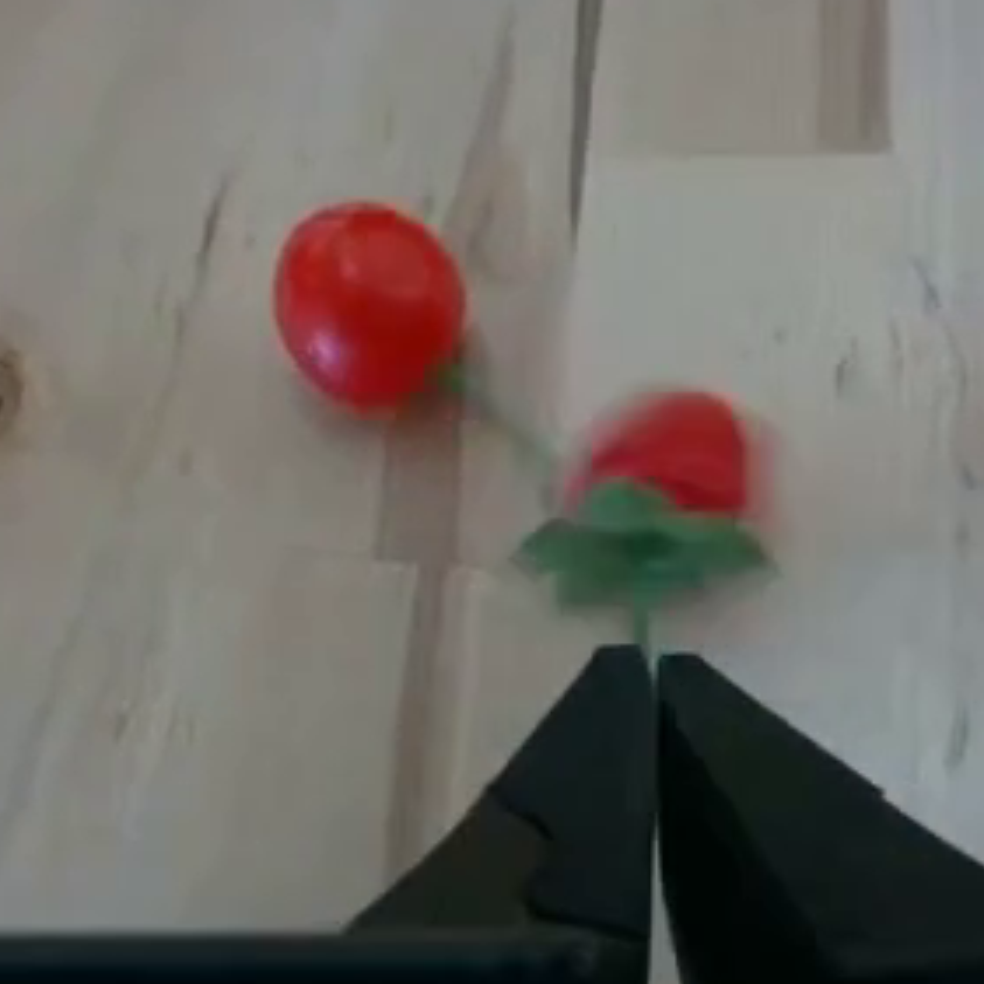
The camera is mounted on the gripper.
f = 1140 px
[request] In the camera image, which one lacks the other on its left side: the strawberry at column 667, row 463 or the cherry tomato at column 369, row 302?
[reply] The cherry tomato
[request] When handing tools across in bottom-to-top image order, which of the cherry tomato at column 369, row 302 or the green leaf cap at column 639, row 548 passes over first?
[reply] The green leaf cap
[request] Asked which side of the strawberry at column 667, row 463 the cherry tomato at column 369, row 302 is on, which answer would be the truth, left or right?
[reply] Left
